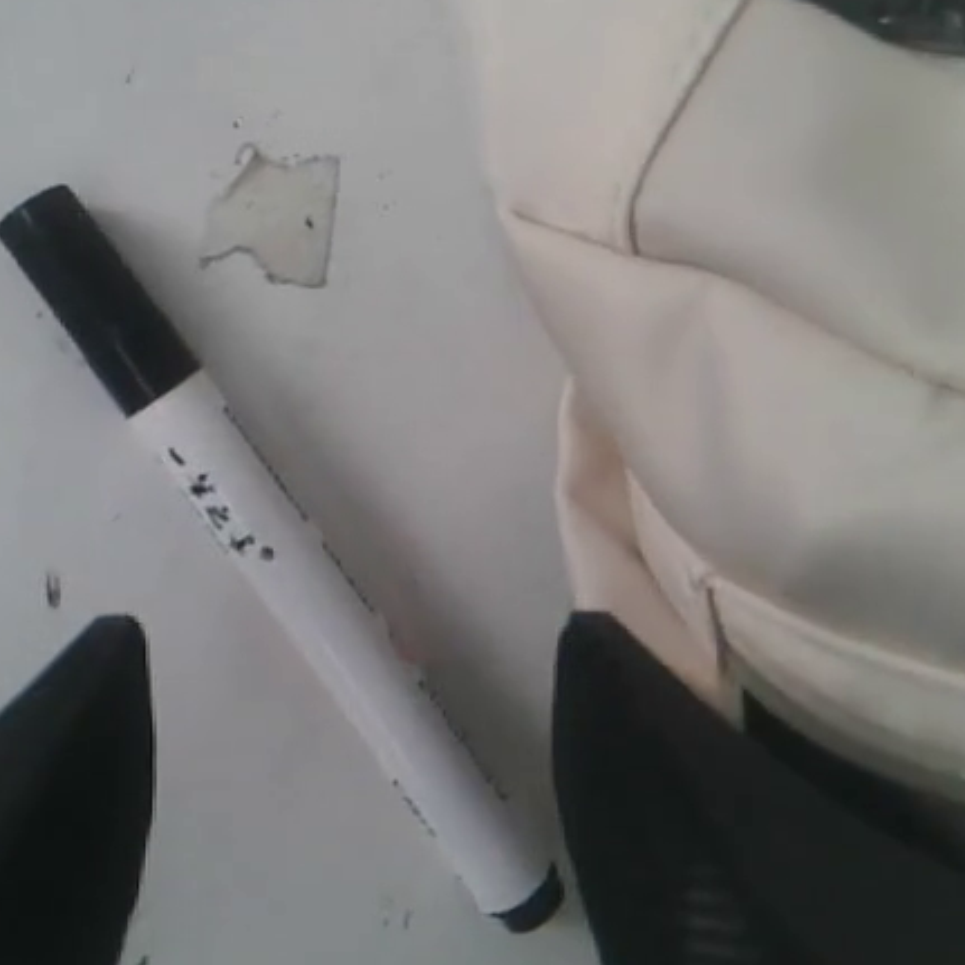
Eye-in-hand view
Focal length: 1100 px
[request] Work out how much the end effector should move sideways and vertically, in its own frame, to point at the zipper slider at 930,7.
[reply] right 0.064 metres, then up 0.069 metres
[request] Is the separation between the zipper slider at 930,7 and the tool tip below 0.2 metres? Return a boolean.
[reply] true
